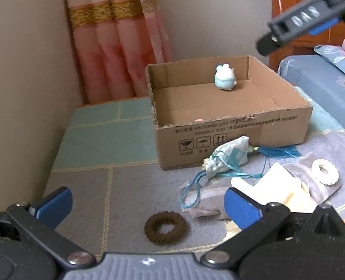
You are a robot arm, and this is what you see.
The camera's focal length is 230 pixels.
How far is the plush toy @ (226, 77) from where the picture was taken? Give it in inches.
I'd estimate 18.7 in.

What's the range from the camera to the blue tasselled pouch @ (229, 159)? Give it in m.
It's roughly 0.316 m from the lens.

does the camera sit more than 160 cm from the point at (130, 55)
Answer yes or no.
no

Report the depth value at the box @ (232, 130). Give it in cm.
31.6 cm.

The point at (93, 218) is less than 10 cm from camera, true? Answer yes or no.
no

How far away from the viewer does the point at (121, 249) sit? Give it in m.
About 0.245 m from the camera.

